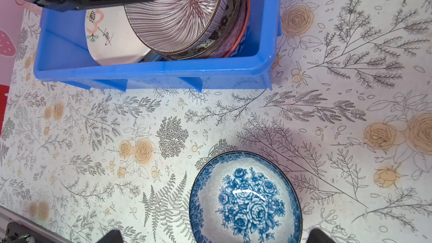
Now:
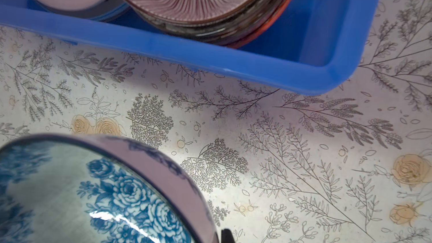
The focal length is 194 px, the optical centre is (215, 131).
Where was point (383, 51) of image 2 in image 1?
[331, 53]
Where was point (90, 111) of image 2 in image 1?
[132, 136]
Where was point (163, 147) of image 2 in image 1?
[182, 153]
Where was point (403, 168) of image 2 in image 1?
[373, 136]
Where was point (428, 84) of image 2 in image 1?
[372, 67]
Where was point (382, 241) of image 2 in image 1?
[374, 207]
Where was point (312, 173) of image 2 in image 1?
[298, 153]
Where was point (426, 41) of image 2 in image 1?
[360, 39]
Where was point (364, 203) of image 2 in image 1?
[348, 173]
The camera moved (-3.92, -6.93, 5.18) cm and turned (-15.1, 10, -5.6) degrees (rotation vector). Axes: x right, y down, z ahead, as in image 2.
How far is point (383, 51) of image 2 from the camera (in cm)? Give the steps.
Same point in image 1: (331, 53)
Lens distortion: small, but non-square pixels can throw off triangulation
Estimated depth ≈ 17.0 cm
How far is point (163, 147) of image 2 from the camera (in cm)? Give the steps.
Same point in image 1: (182, 153)
Lens distortion: small
Without the rotation = (182, 153) rotated by (15.1, -10, 5.6) degrees = (146, 96)
Disparity in y = 96 − 147 = -51 px
Pixels from centre = 96 − 131 = -35 px
Depth = (focal length × move down − pixels from centre × move ahead) / disparity = (194 × (-6.93) − (-35) × 5.18) / (-51) = (-1344.42 − (-181.3)) / (-51) = -1163.12 / (-51) = 22.8 cm
